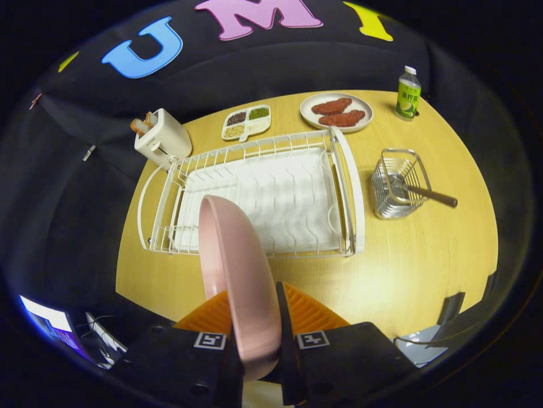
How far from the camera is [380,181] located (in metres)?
0.27

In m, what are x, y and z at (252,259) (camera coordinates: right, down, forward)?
(-0.010, 0.035, 0.098)

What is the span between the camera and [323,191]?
35.2 cm

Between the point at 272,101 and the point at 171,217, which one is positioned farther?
the point at 272,101

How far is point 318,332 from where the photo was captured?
6.4 centimetres

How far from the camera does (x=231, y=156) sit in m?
0.48

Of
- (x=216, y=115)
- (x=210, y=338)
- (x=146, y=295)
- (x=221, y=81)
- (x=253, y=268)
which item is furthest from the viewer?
(x=216, y=115)

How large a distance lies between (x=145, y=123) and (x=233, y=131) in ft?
0.93

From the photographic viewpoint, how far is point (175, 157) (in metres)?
0.49

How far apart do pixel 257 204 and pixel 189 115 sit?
0.62 meters

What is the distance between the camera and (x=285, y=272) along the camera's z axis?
30.7 cm

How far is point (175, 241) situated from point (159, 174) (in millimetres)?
301

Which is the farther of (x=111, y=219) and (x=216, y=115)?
(x=111, y=219)

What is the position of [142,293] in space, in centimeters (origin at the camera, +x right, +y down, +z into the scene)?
(-36.5, 28.7, 37.1)

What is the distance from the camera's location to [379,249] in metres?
0.27

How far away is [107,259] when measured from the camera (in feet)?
2.14

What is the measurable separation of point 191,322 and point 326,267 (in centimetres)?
25.9
